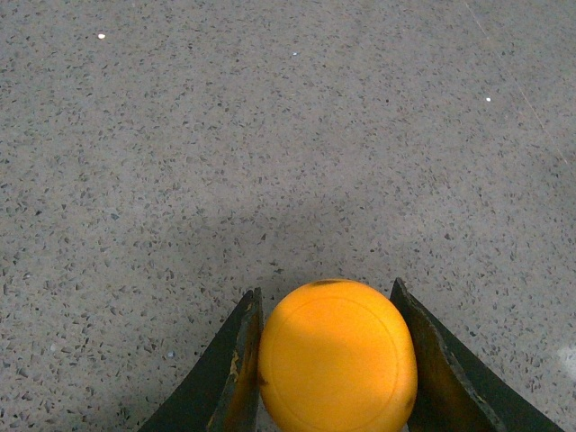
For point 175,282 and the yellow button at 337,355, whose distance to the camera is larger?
point 175,282

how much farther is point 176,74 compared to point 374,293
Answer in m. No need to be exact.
0.12

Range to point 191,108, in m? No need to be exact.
0.20

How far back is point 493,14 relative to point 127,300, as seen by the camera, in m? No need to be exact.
0.14

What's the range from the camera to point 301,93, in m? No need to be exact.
0.22

